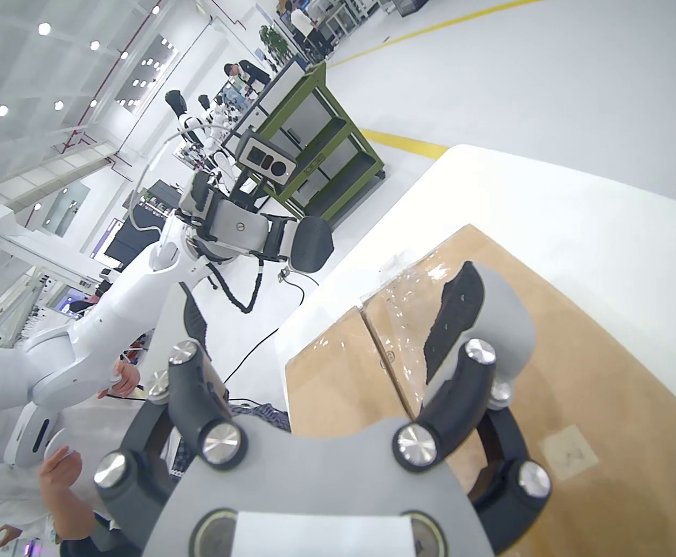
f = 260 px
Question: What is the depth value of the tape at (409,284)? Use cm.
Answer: 22.6 centimetres

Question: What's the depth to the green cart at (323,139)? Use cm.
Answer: 144.0 centimetres

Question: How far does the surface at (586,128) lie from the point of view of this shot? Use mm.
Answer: 936 millimetres

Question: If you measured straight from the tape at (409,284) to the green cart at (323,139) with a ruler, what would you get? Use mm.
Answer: 1469 millimetres

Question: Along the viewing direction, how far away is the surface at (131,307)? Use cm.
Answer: 33.1 centimetres

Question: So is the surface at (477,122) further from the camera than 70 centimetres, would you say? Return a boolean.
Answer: true

